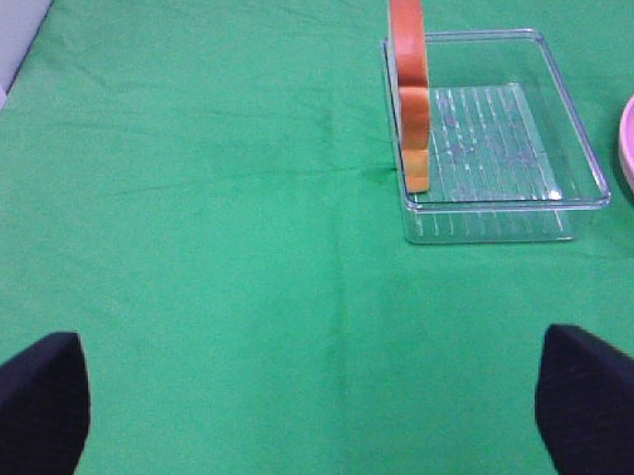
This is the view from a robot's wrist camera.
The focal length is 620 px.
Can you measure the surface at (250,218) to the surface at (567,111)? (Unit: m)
~0.247 m.
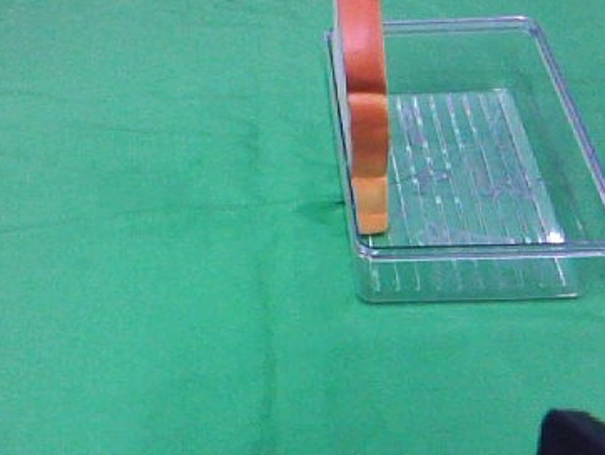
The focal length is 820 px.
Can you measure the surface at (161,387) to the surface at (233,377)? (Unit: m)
~0.037 m.
